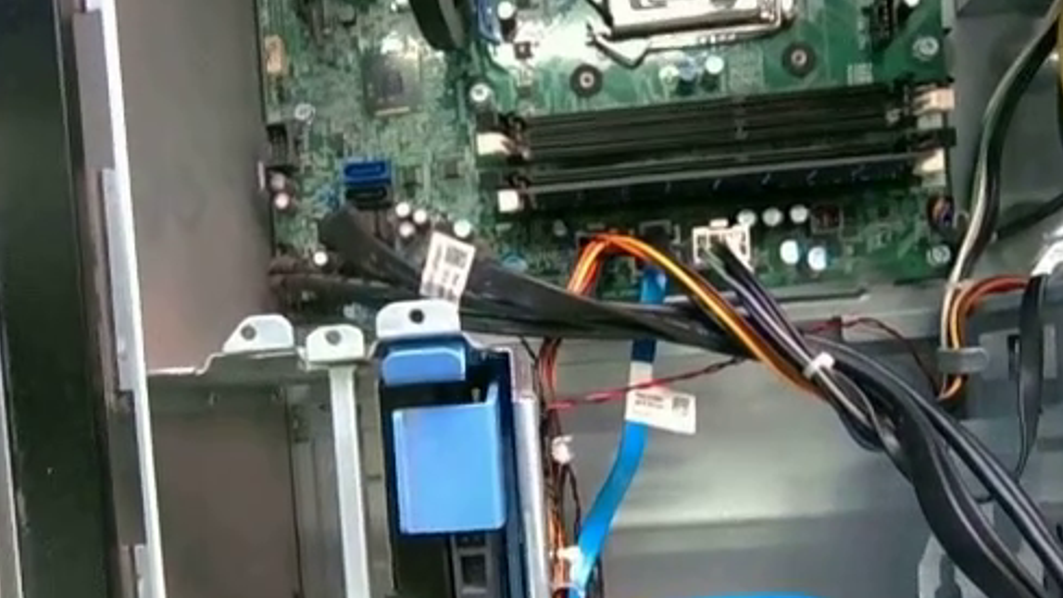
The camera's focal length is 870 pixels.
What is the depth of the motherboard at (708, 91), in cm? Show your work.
Actual size ≈ 23.9 cm
Edge pixels: (264, 91), (951, 91)
Apparent size = 951 − 264 = 687 px
Depth = focal length × actual size / apparent size = 870 × 23.9 / 687 = 30.3 cm
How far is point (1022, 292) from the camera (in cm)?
25.3
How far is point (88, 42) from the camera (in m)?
0.170
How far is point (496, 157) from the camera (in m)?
0.304
